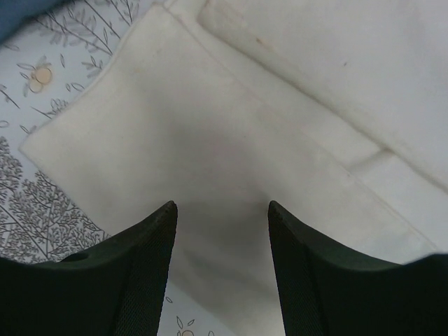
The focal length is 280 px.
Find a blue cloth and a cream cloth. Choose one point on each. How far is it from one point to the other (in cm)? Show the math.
Blue cloth: pixel (11, 14), depth ~ 14.1 cm
Cream cloth: pixel (166, 127), depth ~ 15.9 cm
Gap across the image ~ 9.5 cm
Depth gap = 15.9 - 14.1 = 1.8 cm
Total distance = sqrt(gap across the image**2 + depth gap**2) = sqrt(9.5**2 + 1.8**2) = 9.7 cm
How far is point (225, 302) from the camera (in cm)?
16.1
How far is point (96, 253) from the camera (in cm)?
7.8
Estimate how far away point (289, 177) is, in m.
0.159
